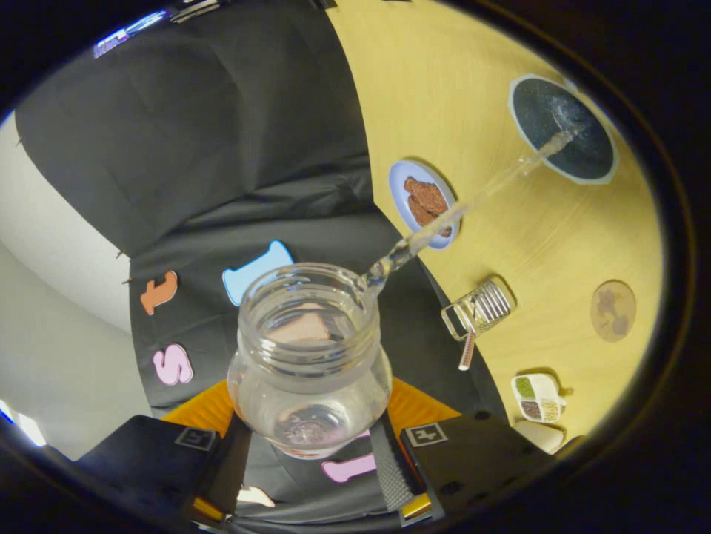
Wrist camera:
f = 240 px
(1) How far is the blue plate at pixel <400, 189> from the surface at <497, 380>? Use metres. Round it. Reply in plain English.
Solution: A straight line from the blue plate at pixel <400, 189> to the surface at <497, 380> would be 0.58 metres long.
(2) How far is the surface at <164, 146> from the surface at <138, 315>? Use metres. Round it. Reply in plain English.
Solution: A straight line from the surface at <164, 146> to the surface at <138, 315> would be 1.00 metres long.
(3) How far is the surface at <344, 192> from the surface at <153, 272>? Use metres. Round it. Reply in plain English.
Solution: A straight line from the surface at <344, 192> to the surface at <153, 272> would be 1.12 metres long.
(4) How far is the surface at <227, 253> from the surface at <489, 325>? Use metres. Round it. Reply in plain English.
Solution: A straight line from the surface at <227, 253> to the surface at <489, 325> would be 0.96 metres long.
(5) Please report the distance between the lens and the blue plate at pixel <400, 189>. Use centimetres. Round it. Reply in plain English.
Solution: Relative to the camera, the blue plate at pixel <400, 189> sits at a depth of 51 centimetres.
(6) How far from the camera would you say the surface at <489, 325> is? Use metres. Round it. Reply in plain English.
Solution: The surface at <489, 325> is at a depth of 0.34 metres.
